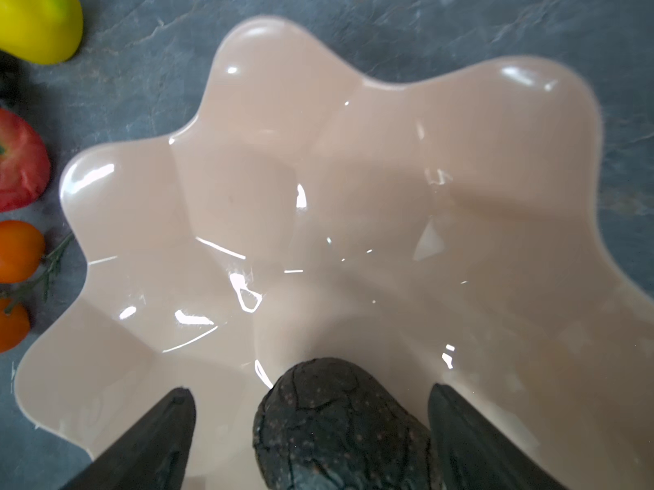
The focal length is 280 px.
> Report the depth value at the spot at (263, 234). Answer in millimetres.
I'd estimate 148 mm.
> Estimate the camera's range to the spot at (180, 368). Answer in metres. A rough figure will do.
Depth: 0.15 m.
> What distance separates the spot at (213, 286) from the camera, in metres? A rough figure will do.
I'd say 0.16 m.
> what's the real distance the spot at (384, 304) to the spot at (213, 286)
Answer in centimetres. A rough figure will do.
10 cm or so.
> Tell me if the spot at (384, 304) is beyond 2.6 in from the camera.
yes
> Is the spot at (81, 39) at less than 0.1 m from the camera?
no
